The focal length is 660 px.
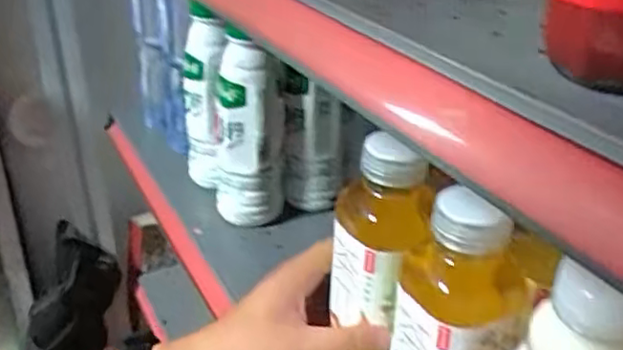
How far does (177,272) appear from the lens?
1107 mm

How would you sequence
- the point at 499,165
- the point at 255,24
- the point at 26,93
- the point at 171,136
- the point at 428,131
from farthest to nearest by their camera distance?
the point at 26,93 → the point at 171,136 → the point at 255,24 → the point at 428,131 → the point at 499,165

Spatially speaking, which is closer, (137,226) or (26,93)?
(26,93)

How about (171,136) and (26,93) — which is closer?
(171,136)

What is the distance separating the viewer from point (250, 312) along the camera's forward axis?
45.3 cm

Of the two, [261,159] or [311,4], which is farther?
[261,159]

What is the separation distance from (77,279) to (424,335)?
0.86 meters

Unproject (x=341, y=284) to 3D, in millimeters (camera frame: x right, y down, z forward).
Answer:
(20, 73, 441)

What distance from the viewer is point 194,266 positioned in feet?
2.02

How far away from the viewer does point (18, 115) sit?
97.4cm

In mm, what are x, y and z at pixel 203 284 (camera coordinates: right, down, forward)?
(-97, 98, 591)

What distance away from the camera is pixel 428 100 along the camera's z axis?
23.1 cm

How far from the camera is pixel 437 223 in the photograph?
348mm

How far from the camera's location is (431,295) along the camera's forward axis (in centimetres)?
35.4

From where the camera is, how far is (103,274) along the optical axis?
1.09 meters

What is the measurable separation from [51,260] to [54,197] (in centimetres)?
10.8

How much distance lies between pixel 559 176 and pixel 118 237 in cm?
98.4

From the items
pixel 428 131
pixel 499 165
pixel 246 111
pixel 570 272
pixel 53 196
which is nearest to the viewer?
pixel 499 165

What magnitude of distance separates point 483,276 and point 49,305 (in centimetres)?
91.3

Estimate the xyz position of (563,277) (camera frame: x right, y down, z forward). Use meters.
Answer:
(0.100, 0.041, 0.263)

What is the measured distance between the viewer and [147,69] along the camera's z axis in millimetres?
797

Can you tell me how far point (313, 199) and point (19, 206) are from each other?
2.018 feet

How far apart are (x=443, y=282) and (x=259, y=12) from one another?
0.17m
